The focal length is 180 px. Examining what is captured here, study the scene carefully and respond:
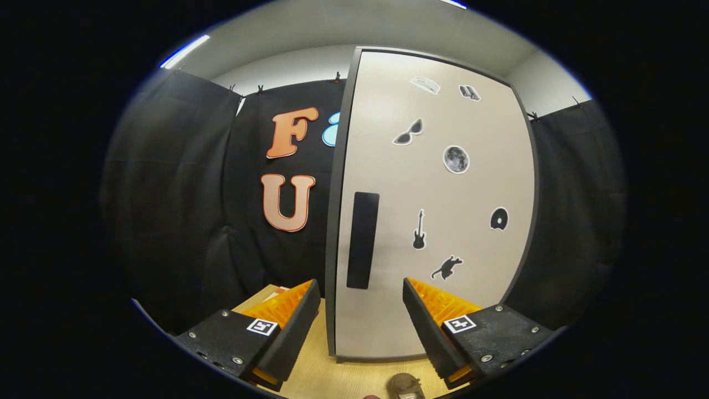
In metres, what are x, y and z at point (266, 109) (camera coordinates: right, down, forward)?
(-0.578, -0.694, 0.865)

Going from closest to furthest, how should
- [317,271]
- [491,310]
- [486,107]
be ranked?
[491,310], [486,107], [317,271]

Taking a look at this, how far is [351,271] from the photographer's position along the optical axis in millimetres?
255

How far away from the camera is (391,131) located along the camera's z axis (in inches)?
9.40

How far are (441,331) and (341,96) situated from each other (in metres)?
1.066

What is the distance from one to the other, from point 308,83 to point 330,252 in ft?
3.728

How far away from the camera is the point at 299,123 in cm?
83.4

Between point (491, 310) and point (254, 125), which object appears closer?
point (491, 310)

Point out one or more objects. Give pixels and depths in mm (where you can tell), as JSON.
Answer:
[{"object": "wooden floor", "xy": [332, 376]}, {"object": "brown shoe", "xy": [406, 386]}, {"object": "shoe cabinet door", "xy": [437, 210], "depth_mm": 241}]

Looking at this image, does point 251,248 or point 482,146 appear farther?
point 251,248

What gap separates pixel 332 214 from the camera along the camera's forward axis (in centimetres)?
25.6

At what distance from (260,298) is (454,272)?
80.5cm

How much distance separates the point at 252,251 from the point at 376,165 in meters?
0.967

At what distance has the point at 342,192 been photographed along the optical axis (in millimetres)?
251

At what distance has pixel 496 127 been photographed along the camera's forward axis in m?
0.222

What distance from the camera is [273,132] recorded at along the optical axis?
2.803 ft

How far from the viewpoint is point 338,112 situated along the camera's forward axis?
31.84 inches

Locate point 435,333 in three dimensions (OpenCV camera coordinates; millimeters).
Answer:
(38, 72, 62)
